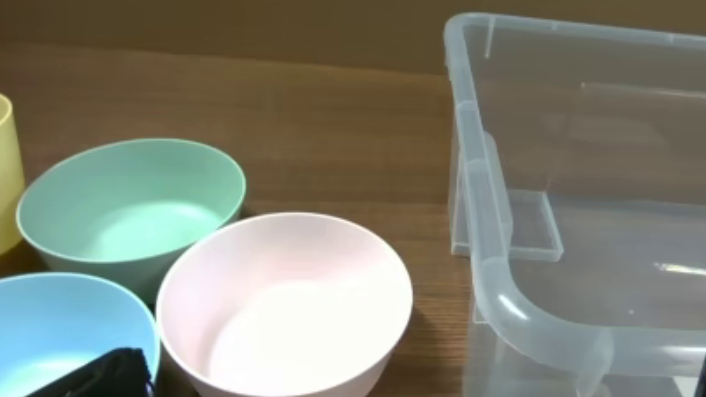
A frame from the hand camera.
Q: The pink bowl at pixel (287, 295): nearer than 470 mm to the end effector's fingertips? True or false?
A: True
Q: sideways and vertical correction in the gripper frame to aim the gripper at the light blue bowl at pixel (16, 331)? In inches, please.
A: left: 7.5; down: 4.3
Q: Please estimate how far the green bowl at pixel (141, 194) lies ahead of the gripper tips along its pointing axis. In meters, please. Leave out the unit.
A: 0.260
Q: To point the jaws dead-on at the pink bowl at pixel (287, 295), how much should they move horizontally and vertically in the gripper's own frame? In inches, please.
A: left: 3.1; down: 5.2
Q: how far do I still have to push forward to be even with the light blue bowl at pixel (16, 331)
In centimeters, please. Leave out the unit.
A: 13.4
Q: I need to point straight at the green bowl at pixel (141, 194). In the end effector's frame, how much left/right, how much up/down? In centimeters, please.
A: left: 18.8; down: 10.4
